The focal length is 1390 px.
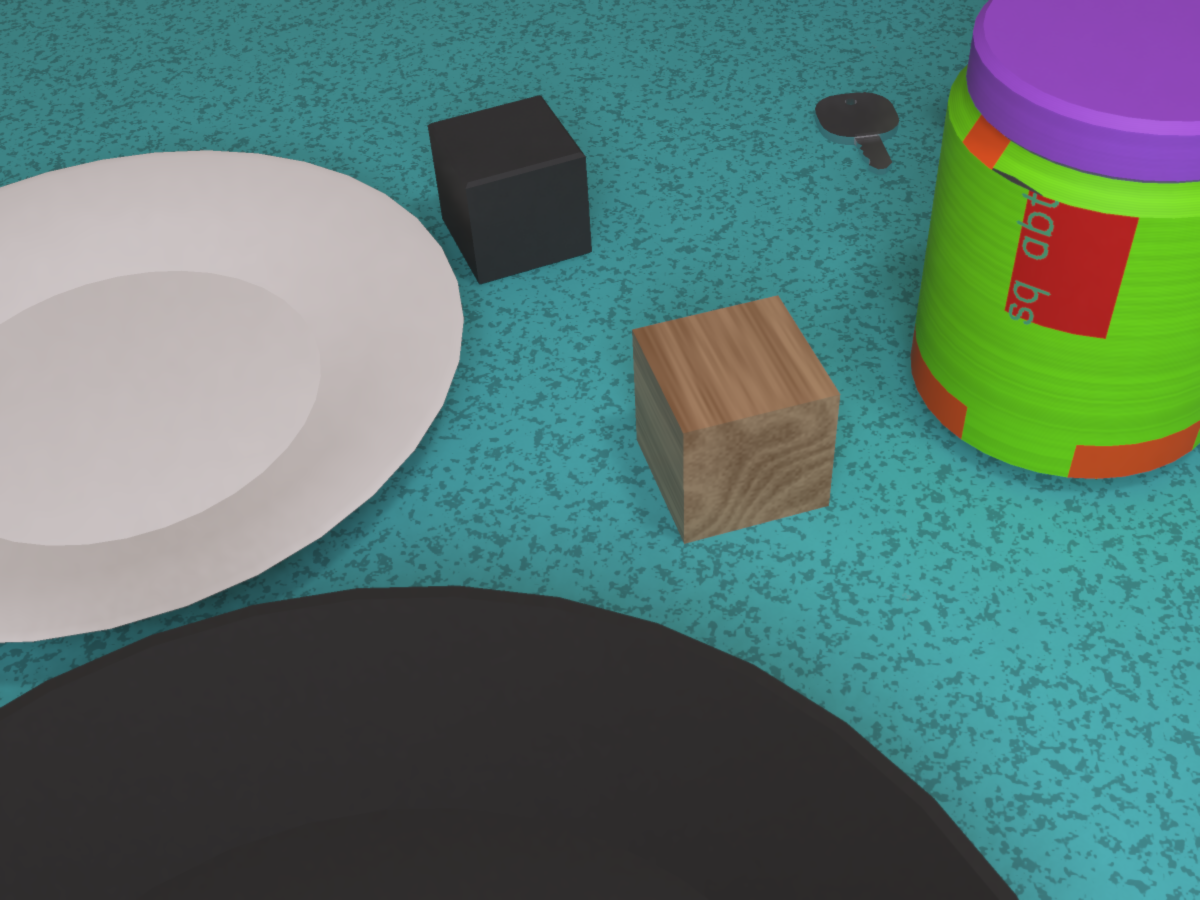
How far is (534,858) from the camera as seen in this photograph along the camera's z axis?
0.284m

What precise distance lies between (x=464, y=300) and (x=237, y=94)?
0.154m

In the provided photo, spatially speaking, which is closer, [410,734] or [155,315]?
[410,734]

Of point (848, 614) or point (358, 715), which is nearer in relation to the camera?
point (358, 715)

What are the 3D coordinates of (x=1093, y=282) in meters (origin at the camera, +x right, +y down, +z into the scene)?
(0.109, -0.037, 0.306)

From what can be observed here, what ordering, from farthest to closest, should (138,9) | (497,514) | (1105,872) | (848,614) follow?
(138,9) > (497,514) > (848,614) > (1105,872)

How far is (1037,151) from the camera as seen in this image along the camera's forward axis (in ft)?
0.974

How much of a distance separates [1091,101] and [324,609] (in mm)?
189

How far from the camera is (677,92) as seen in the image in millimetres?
495

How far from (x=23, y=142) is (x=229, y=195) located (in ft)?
0.352

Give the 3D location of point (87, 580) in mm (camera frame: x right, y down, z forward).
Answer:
(-122, 31, 332)

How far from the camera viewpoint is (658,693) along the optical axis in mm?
274

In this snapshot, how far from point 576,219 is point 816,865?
0.730 feet

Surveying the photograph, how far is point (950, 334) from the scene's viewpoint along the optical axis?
0.345m

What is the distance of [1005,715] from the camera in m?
0.307

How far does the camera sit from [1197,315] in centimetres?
31.2

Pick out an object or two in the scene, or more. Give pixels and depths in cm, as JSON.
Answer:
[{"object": "block", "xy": [511, 188], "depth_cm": 40.3}]

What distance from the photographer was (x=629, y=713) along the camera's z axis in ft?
0.910
